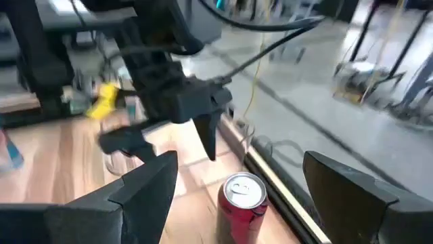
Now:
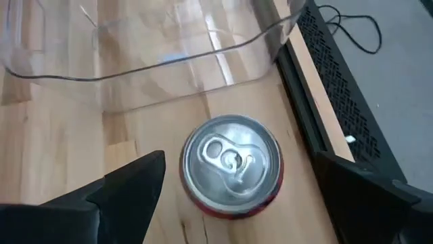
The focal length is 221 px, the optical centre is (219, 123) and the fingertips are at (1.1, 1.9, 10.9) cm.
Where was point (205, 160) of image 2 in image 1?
[232, 191]
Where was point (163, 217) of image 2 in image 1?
out of view
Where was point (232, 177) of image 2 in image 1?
[245, 196]
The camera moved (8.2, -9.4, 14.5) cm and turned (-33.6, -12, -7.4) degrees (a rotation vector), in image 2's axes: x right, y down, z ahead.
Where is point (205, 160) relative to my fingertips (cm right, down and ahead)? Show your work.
Match in image 1: (232, 191)
Lens distortion: small
Corrected for the turn = (232, 191) rotated by (33.6, 12, 7.4) degrees = (280, 62)
Disparity in y = 62 - 160 = -98 px
Pixels from centre = 62 - 123 = -61 px
Depth = (focal length * move down - pixels from centre * move ahead) / disparity = (221 * (-9.4) - (-61) * 14.5) / (-98) = (-2077.4 - (-884.5)) / (-98) = -1192.9 / (-98) = 12.2 cm
Right of the camera = (x - centre x) * depth / focal length = (205 - 219) * 12.2 / 221 = -0.8 cm
Down from the camera = (y - centre y) * depth / focal length = (160 - 123) * 12.2 / 221 = 2.0 cm
From the fingertips = (right, down, depth) - fingertips = (-0.8, 2.0, 12.2) - (1.1, 1.9, 10.9) = (-1.9, 0.1, 1.3) cm
Would the fingertips close on that exact spot? maybe
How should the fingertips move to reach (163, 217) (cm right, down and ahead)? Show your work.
Match in image 1: out of view, so can't triangulate
Depth by eye ~ 22.8 cm
Right of the camera = (x - centre x) * depth / focal length = (163 - 219) * 22.8 / 221 = -5.8 cm
Down from the camera = (y - centre y) * depth / focal length = (217 - 123) * 22.8 / 221 = 9.7 cm
From the fingertips = (right, down, depth) - fingertips = (-5.8, 9.7, 22.8) - (1.1, 1.9, 10.9) = (-6.9, 7.8, 11.9) cm
Would the fingertips close on that exact spot? no
